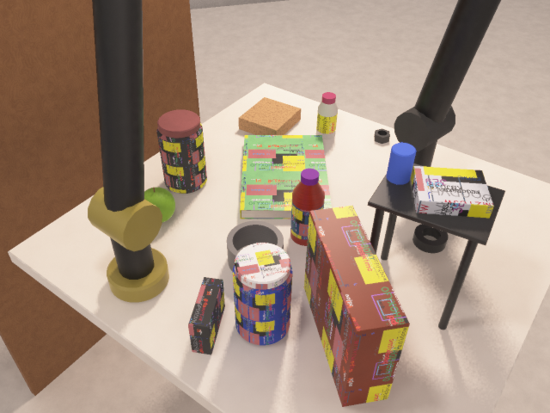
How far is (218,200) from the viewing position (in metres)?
1.04

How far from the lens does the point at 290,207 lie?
99.7 cm

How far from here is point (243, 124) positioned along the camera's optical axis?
1.22 meters

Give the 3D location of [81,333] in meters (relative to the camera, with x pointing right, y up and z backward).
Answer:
(-0.588, -0.385, -1.595)

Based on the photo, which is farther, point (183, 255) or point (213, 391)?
point (183, 255)

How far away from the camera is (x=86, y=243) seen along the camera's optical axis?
94.9cm

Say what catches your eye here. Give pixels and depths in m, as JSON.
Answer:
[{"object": "nut", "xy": [381, 136], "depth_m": 1.189}, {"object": "box", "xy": [269, 118], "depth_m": 1.215}, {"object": "book", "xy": [278, 173], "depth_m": 1.076}, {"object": "jar", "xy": [262, 293], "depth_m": 0.713}]

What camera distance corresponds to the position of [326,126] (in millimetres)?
1186

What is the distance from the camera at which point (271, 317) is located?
0.75 m

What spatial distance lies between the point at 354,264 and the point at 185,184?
1.503ft

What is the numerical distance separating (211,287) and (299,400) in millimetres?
201

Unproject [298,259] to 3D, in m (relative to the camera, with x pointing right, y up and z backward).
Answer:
(0.041, -0.092, -0.929)

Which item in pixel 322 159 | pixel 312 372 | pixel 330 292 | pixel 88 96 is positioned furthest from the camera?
pixel 88 96

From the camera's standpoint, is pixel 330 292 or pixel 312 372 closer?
pixel 330 292

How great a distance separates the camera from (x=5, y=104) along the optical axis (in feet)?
3.60

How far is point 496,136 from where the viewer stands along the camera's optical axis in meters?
2.59

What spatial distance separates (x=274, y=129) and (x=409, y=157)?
0.49 meters

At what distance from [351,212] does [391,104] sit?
2166mm
